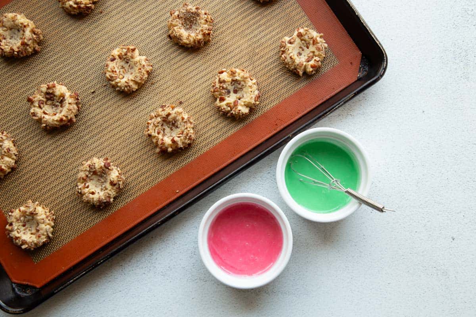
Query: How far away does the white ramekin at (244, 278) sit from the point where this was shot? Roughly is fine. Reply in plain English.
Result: I'd estimate 0.60 m.
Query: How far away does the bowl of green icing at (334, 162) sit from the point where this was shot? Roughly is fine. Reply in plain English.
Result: I'd estimate 0.61 m.
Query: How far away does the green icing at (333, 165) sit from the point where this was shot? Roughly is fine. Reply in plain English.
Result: I'd estimate 0.62 m.
